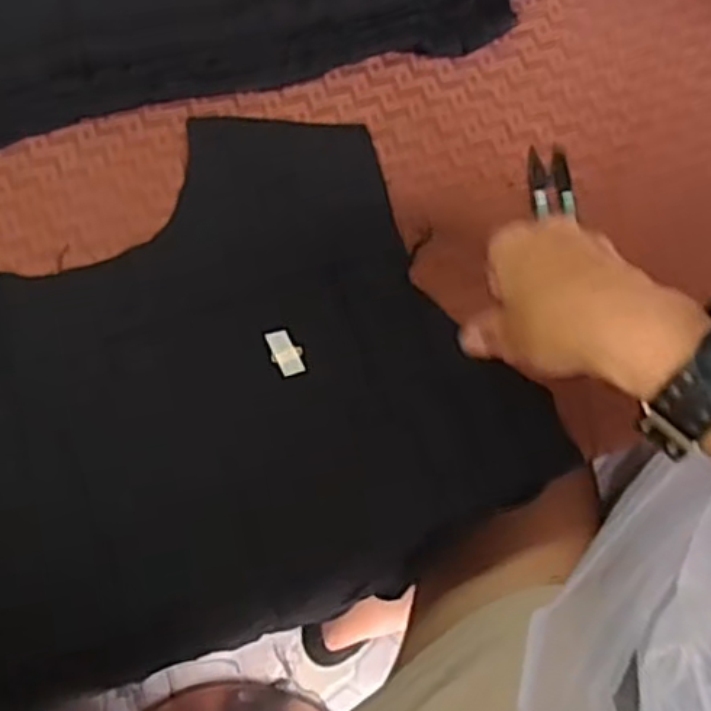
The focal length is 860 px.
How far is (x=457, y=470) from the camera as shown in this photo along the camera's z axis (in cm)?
50.5

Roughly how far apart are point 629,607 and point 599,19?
1.283ft

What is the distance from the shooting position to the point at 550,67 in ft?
1.987

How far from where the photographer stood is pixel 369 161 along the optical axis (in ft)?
1.839

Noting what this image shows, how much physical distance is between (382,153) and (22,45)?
23.7 centimetres

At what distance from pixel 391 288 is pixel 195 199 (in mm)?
134

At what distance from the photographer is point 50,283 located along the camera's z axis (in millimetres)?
493

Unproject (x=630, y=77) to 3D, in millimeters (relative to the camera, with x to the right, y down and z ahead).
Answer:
(181, -188, 608)

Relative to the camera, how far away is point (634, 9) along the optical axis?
62.6 cm

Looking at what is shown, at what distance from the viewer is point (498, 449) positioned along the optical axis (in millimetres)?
506

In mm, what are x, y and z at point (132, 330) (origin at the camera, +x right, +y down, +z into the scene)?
(-131, -15, 491)

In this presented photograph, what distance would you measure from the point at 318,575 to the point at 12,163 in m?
0.319

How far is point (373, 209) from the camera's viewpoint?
1.800 feet

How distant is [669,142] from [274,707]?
0.766 m

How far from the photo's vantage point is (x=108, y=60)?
524mm

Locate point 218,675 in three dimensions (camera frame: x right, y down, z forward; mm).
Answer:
(-167, 381, 1028)

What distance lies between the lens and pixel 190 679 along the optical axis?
103.6cm

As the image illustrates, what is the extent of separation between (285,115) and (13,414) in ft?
0.856
